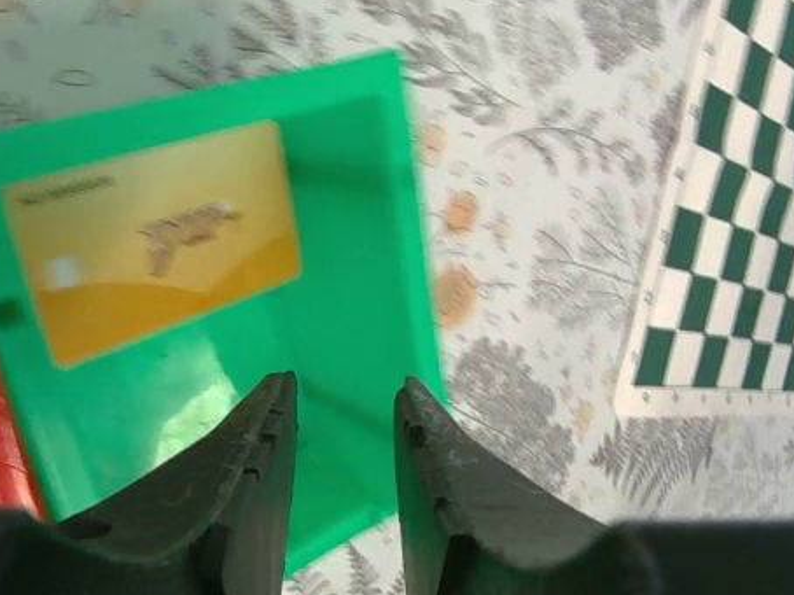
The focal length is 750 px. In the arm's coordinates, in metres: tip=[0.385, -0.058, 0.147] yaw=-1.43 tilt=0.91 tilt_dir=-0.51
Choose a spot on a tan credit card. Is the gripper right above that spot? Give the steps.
Tan credit card: pixel (156, 233)
Spot straight below the gripper: (150, 309)
Gap right in the picture ~ 0.002 m
Gap up in the picture ~ 0.022 m
Picture right, in the arm's axes = (cos(yaw), sin(yaw)) = (cos(-1.43), sin(-1.43)) = (0.140, -0.990)
Picture up, in the arm's axes = (-sin(yaw), cos(yaw)) = (0.990, 0.140)
Move = gap right * picture right + gap up * picture up = 0.002 * (0.140, -0.990) + 0.022 * (0.990, 0.140) = (0.022, 0.001) m
Goal = tip + move = (0.385, -0.058) + (0.022, 0.001) = (0.407, -0.057) m
Distance to move = sqrt(0.022**2 + 0.001**2) = 0.022 m
Lined up (within 0.02 m)? 0.022 >= 0.02, so no
